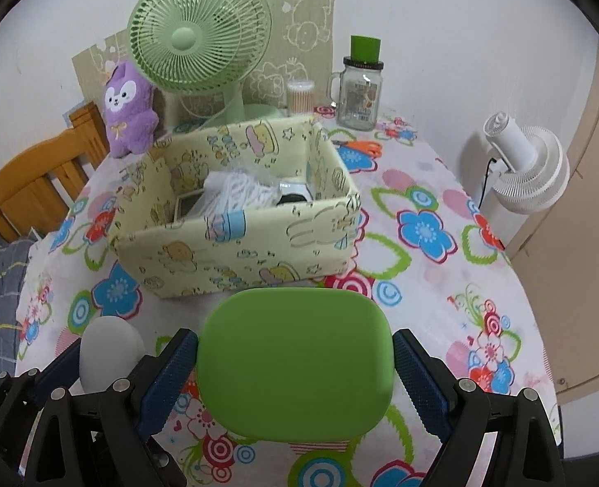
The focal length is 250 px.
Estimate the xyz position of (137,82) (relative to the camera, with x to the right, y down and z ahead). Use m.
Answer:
(-0.318, -0.329, 0.352)

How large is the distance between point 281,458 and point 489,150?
958 mm

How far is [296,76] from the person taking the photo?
0.473 m

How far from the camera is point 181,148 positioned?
25.5cm

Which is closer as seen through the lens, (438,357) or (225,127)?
(438,357)

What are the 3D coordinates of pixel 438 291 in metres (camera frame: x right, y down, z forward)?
(0.144, 0.048, 0.231)

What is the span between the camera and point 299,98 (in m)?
0.444

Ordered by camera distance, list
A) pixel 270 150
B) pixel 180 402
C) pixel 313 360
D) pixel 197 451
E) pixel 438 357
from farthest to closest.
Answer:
pixel 270 150 > pixel 438 357 > pixel 180 402 > pixel 197 451 > pixel 313 360

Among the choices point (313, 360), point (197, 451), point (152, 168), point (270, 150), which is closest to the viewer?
point (313, 360)

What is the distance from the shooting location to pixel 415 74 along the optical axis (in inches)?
18.53

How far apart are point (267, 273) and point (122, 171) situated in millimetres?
407

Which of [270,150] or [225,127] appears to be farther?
[270,150]

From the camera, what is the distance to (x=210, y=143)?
260 millimetres

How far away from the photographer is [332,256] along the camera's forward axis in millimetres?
214

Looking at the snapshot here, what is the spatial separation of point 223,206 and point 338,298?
16.2cm

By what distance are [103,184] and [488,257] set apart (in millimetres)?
651

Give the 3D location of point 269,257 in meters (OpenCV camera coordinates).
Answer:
(-0.023, 0.011, 0.196)

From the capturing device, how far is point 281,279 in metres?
0.227

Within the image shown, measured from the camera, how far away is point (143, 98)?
0.376 m

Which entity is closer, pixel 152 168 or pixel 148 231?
pixel 148 231

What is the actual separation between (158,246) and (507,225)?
142.1 cm

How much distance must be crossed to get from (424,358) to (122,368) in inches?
5.55

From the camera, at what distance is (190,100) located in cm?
47.2
